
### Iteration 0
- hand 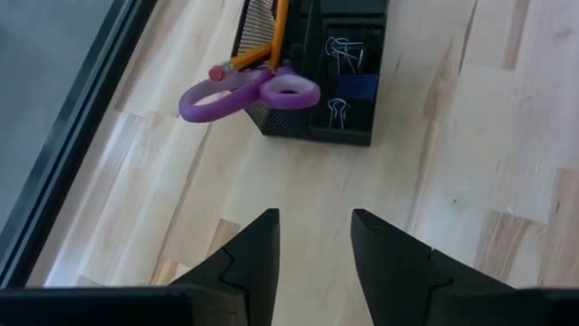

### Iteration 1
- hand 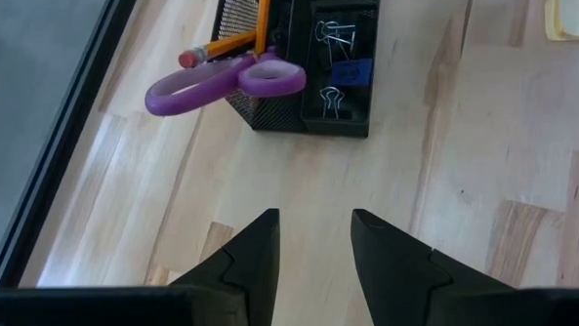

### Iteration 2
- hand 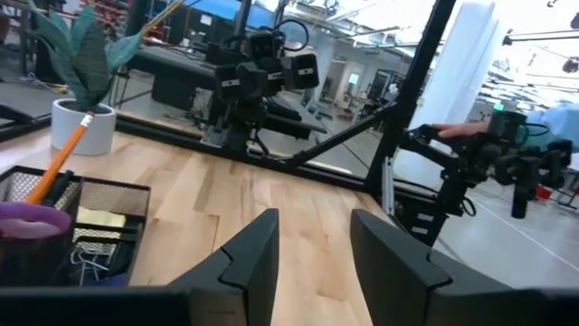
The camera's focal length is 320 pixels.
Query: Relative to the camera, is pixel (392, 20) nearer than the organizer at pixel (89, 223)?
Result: no
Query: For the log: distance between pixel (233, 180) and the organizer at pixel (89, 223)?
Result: approx 292 millimeters
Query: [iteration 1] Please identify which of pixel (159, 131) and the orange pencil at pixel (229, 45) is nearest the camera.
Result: That's the orange pencil at pixel (229, 45).
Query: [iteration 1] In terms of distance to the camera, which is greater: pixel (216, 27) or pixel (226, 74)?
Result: Pixel (216, 27) is more distant.
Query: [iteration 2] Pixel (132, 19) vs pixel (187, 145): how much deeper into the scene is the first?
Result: Approximately 147 millimeters.
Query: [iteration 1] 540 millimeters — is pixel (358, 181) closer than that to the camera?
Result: yes
